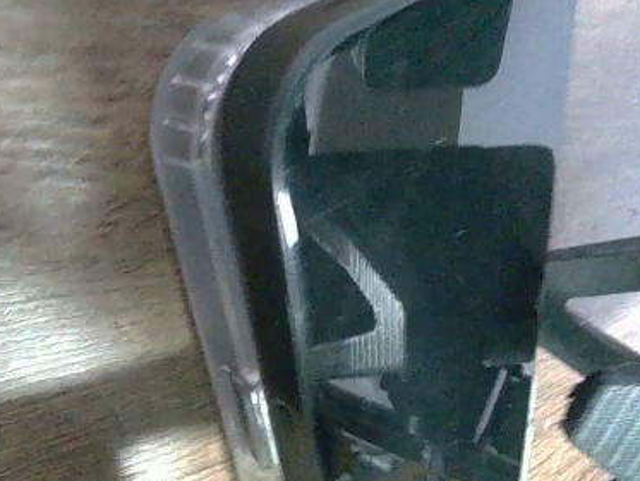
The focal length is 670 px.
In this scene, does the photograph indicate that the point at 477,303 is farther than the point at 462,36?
Yes

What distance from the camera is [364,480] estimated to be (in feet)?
0.330

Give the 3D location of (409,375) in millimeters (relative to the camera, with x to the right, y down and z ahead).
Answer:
(14, 21, 103)

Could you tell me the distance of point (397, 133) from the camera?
8.5cm

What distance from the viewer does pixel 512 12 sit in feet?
0.322

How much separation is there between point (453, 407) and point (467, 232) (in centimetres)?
3.3

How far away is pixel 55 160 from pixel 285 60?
0.027 meters

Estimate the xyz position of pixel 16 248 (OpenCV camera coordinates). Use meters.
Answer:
(-0.033, 0.001, 0.072)

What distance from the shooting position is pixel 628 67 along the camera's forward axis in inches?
6.67

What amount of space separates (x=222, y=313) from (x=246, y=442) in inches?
0.97

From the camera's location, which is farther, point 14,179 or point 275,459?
point 275,459

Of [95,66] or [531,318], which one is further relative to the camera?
[531,318]

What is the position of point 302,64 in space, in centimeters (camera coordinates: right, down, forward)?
(-0.2, -1.8, 7.1)

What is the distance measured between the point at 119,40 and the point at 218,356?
4.3cm

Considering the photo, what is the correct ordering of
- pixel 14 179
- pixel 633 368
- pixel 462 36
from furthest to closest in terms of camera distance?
pixel 633 368 > pixel 462 36 > pixel 14 179

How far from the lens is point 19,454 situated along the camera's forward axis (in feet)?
0.260

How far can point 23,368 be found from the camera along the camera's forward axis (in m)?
0.077

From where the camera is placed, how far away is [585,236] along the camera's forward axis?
18.3cm

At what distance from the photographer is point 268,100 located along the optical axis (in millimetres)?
70

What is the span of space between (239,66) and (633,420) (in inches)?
3.44

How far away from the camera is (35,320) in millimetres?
76

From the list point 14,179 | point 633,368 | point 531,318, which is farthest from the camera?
point 531,318

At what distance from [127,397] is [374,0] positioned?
5.9 centimetres
